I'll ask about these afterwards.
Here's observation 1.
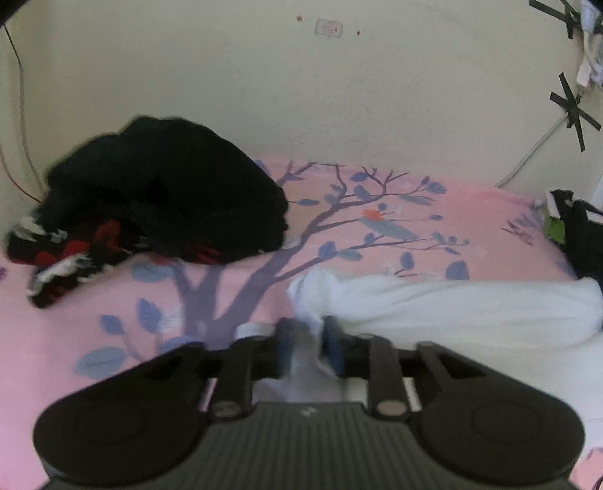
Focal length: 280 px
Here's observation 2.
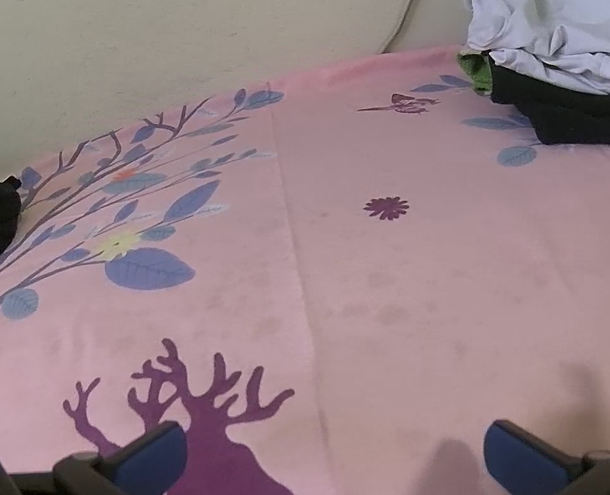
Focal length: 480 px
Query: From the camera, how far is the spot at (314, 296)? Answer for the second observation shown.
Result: Approx. 0.229 meters.
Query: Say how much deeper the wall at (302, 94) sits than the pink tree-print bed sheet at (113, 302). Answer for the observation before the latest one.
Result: Approx. 0.167 meters.
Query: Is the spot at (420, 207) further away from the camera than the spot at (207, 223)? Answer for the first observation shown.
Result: Yes.
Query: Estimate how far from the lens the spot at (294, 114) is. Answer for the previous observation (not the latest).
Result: Approx. 0.368 meters.
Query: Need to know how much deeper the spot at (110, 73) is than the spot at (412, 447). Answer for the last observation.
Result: Approx. 0.321 meters.
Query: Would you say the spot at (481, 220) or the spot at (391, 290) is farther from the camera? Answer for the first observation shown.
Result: The spot at (481, 220).
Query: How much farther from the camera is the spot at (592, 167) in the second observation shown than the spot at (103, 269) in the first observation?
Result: 0.089 meters.
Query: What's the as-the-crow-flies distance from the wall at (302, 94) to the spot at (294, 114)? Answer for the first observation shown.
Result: Approx. 0.033 meters.
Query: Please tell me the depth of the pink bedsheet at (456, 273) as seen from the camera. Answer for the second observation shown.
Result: Approx. 0.224 meters.
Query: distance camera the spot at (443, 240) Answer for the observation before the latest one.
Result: Approx. 0.308 meters.
